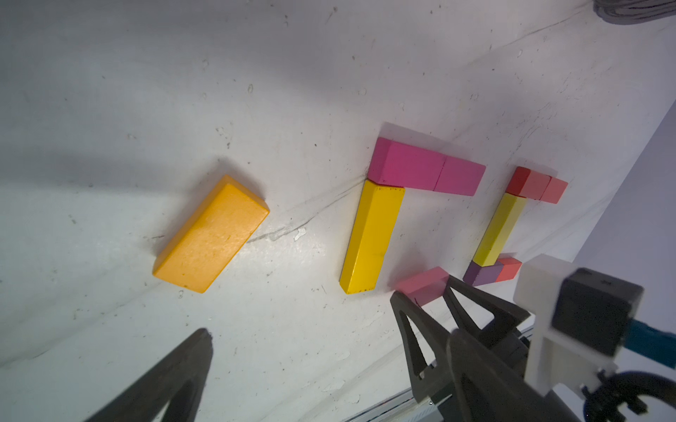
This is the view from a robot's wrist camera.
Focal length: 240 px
**Question:** distance from fingertips to the purple block at (482,273)?
**Answer:** 282mm

**Question:** How far back from the lens is the yellow block at (499,230)?
**Answer:** 280mm

**Question:** State whether the yellow block at (499,230) appears left or right of the gripper.
**Answer:** Right

